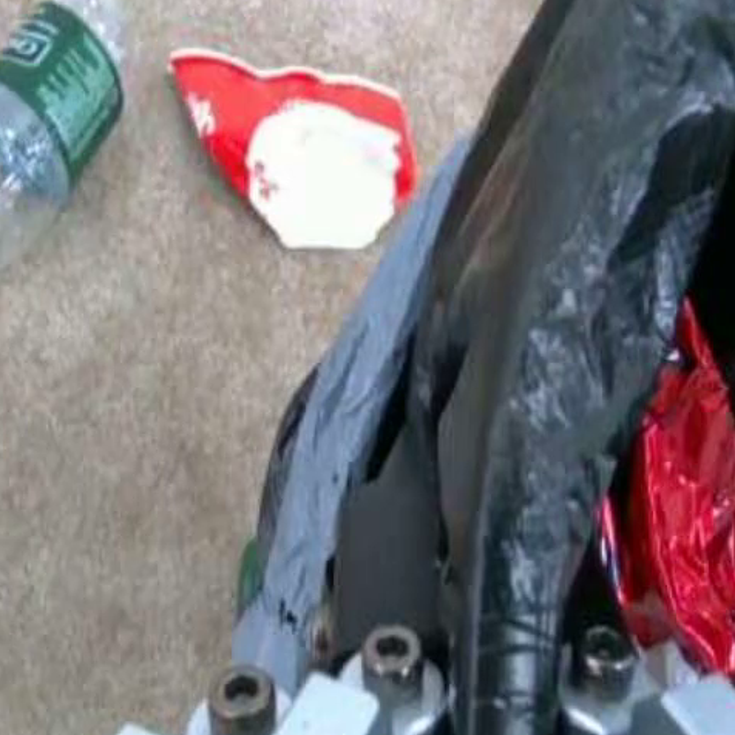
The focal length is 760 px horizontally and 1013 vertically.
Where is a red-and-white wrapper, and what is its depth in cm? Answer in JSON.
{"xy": [311, 144], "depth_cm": 47.5}
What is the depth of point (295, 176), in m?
0.479
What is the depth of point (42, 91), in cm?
38.2
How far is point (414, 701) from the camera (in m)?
0.095
